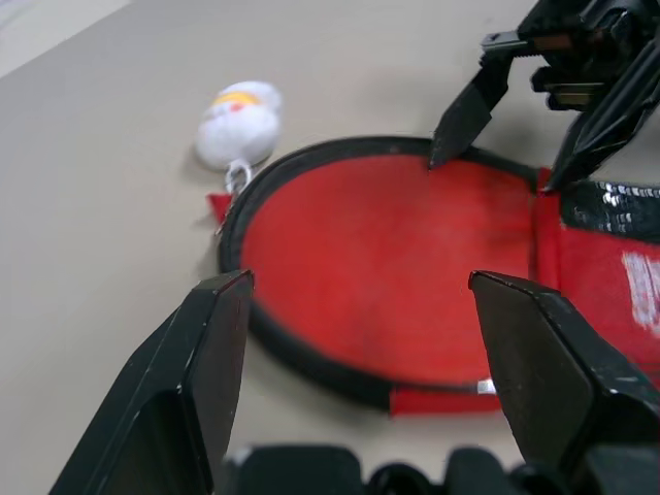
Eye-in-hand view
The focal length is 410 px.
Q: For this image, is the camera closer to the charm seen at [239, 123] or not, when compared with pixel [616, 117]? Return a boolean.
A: False
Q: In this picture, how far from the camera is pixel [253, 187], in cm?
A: About 23.2 centimeters
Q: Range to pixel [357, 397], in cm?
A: About 16.1 centimeters
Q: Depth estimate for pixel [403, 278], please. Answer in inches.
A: About 7.7 inches
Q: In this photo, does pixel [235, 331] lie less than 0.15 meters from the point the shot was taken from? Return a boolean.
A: True
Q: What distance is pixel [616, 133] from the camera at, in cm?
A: About 17.8 centimeters
